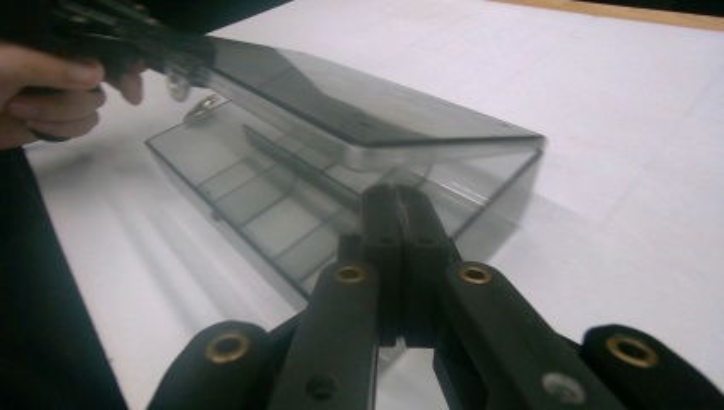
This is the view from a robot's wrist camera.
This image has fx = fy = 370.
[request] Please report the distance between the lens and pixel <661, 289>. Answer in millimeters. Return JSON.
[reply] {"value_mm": 161}
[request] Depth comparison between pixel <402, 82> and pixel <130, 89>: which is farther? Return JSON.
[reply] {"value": "pixel <402, 82>"}
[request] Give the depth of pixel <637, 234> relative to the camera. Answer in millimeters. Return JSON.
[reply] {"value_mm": 183}
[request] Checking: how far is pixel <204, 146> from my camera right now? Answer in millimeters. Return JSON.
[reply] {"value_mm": 290}
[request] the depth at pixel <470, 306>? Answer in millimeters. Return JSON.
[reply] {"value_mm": 63}
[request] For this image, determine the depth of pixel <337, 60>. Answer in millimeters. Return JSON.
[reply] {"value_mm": 376}
